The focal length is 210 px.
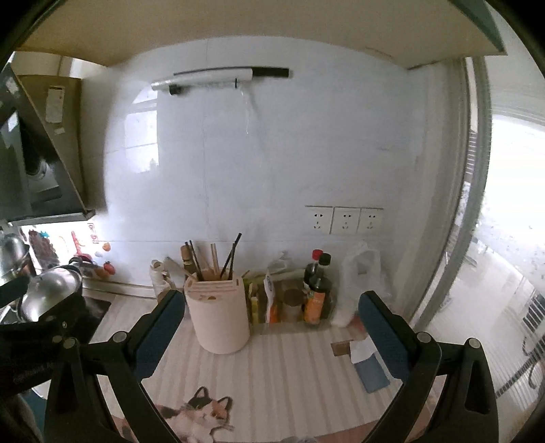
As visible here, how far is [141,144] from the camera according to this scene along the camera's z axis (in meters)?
0.430

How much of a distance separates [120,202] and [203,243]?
285 mm

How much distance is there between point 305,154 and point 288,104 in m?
0.131

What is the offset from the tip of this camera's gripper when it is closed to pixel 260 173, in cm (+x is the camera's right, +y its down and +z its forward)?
(-3.4, -17.7, 37.0)

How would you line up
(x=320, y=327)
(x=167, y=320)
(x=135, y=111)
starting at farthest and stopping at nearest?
(x=320, y=327)
(x=135, y=111)
(x=167, y=320)

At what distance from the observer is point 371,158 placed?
1.646 ft

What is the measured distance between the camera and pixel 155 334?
0.075 m

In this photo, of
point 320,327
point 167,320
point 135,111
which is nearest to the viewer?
point 167,320

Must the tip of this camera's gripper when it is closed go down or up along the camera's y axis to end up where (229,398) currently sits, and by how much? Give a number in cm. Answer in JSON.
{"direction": "down", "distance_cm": 34.7}

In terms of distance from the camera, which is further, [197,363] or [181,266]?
[181,266]

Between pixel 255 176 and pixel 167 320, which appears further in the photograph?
pixel 255 176

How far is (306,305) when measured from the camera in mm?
542

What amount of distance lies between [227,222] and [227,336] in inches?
11.44

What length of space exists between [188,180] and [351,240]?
486 mm

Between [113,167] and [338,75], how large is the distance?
0.640 metres

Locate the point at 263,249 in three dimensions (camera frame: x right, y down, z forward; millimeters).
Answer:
(-29, 52, 592)

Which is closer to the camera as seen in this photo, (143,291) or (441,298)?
(441,298)

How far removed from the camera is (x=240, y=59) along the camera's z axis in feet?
1.204

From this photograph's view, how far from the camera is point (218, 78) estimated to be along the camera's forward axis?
1.176 feet

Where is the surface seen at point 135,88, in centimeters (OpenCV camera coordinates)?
(-35.6, -36.5, 35.9)

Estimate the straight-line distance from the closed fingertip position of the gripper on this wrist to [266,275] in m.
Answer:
0.415

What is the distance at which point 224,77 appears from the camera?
358 millimetres

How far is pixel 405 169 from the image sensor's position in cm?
51.9

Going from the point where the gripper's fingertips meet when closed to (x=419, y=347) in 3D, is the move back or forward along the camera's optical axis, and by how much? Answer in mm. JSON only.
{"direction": "back", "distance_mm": 69}

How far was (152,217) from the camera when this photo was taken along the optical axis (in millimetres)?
520

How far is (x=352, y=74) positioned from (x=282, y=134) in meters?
0.253

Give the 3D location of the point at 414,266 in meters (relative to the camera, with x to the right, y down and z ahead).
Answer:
(0.417, 0.106, 0.520)
